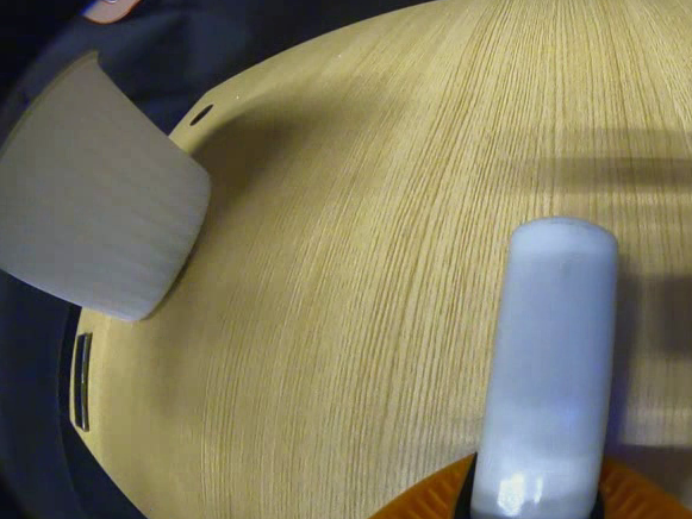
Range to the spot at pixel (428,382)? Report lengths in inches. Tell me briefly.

6.1 inches or so.

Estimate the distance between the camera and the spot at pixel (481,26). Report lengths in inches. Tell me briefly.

Somewhere near 11.1 inches.

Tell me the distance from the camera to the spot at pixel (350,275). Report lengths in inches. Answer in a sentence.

I'd say 8.2 inches.

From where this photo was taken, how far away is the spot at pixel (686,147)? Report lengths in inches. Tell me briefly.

Somewhere near 5.2 inches.

